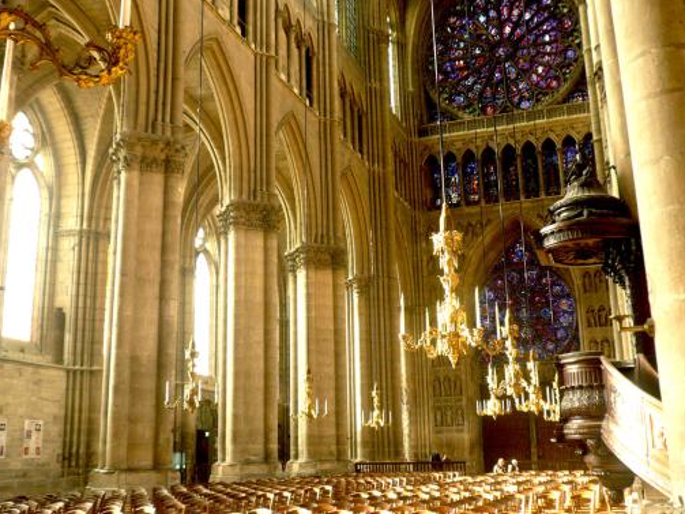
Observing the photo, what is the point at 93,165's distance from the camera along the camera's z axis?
24.6 metres

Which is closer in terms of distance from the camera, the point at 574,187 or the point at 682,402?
the point at 682,402

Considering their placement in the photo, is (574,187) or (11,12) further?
(574,187)

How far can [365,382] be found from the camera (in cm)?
2856

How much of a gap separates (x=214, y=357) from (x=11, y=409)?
10.9m

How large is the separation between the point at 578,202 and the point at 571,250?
5.17ft

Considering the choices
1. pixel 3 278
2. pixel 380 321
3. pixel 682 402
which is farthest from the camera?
pixel 380 321

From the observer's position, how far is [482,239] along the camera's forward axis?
34.7m

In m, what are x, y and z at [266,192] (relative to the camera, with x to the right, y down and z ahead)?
(-2.06, -1.73, 21.48)

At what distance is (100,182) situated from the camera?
24.8 m

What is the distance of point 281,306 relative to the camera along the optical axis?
3648 cm

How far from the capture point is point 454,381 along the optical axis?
3473 centimetres

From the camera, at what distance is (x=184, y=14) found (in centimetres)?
1811

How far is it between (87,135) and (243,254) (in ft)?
25.1

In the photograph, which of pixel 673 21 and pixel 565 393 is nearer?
pixel 673 21

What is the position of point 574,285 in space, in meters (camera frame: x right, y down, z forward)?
(9.90, 1.22, 34.45)

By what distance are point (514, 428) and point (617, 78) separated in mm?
26748

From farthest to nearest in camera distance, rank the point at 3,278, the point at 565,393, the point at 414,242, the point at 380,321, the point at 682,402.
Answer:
the point at 414,242, the point at 380,321, the point at 3,278, the point at 565,393, the point at 682,402

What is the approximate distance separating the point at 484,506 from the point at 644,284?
386cm

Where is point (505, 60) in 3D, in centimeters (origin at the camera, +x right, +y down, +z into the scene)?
(761, -914, 3733)

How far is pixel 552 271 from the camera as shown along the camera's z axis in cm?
3574

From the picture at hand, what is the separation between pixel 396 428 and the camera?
29514 mm

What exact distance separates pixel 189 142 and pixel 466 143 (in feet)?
47.1
